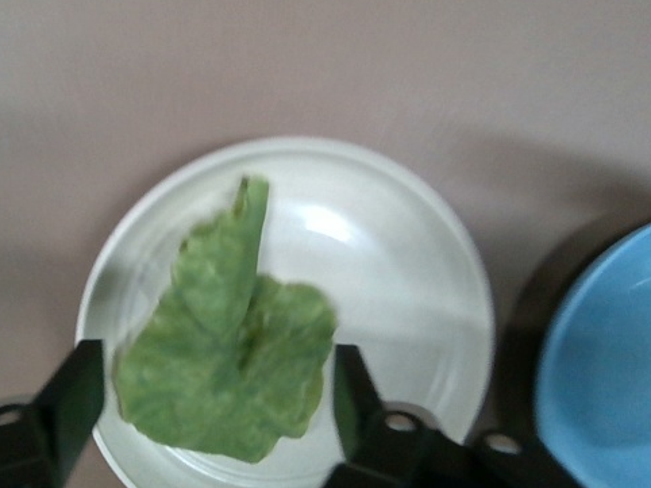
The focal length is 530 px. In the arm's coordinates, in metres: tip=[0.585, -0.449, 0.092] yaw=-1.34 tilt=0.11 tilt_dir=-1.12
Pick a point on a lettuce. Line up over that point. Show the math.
Lettuce: at (227, 357)
Where the gripper would land: (211, 303)
Gap right in the picture: about 0.008 m
Gap up in the picture: about -0.028 m
Picture right, in the arm's axes = (cos(yaw), sin(yaw)) = (cos(-1.34), sin(-1.34)) = (0.229, -0.973)
Picture up, in the arm's axes = (-sin(yaw), cos(yaw)) = (0.973, 0.229)
Move = gap right * picture right + gap up * picture up = 0.008 * (0.229, -0.973) + (-0.028) * (0.973, 0.229) = (-0.025, -0.014) m
Target = tip + move = (0.585, -0.449) + (-0.025, -0.014) = (0.560, -0.463) m
Length of the move = sqrt((-0.025)^2 + (-0.014)^2) = 0.029 m
Lined up already (within 0.02 m)? 0.029 >= 0.02, so no
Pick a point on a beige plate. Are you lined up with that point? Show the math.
Beige plate: at (411, 256)
Where the gripper would land: (211, 303)
Gap right in the picture: about 0.101 m
Gap up in the picture: about 0.016 m
Picture right, in the arm's axes = (cos(yaw), sin(yaw)) = (cos(-1.34), sin(-1.34)) = (0.229, -0.973)
Picture up, in the arm's axes = (-sin(yaw), cos(yaw)) = (0.973, 0.229)
Move = gap right * picture right + gap up * picture up = 0.101 * (0.229, -0.973) + 0.016 * (0.973, 0.229) = (0.039, -0.095) m
Target = tip + move = (0.585, -0.449) + (0.039, -0.095) = (0.624, -0.544) m
Length of the move = sqrt(0.039^2 + (-0.095)^2) = 0.103 m
Lined up (within 0.02 m)? 0.103 >= 0.02, so no
